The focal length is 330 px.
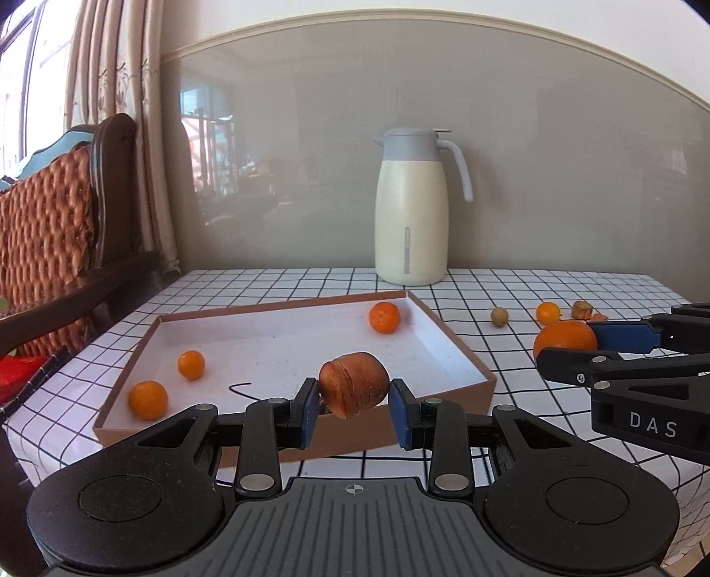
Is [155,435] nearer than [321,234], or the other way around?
[155,435]

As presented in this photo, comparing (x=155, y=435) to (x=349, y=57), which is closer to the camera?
(x=155, y=435)

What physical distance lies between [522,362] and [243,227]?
0.613m

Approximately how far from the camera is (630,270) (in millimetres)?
634

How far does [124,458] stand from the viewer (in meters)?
0.058

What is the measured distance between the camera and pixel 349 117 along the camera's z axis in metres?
0.590

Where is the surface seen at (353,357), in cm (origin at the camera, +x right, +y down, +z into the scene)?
(-0.1, 2.3, 15.3)

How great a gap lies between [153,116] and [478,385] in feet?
2.642

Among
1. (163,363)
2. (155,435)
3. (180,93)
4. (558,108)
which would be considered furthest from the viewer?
(180,93)

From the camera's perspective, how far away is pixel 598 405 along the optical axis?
0.315 feet

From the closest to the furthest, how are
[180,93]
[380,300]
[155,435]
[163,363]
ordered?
[155,435] → [163,363] → [380,300] → [180,93]

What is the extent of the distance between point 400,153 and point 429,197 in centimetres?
8.6

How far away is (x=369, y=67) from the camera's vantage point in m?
0.542

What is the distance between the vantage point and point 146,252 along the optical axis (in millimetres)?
635

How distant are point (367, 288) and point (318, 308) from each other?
171 millimetres

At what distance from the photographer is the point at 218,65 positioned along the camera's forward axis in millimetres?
552

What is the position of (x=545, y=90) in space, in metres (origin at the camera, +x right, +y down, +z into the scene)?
(0.407, -0.461, 0.512)

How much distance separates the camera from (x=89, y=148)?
478 millimetres

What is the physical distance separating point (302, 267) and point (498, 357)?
0.480 metres

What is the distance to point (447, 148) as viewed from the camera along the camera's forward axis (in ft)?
1.635

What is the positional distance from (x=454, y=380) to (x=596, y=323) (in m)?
0.171

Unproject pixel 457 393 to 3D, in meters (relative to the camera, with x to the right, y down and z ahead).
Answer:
(0.078, 0.066, 0.238)

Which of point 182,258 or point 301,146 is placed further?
point 182,258
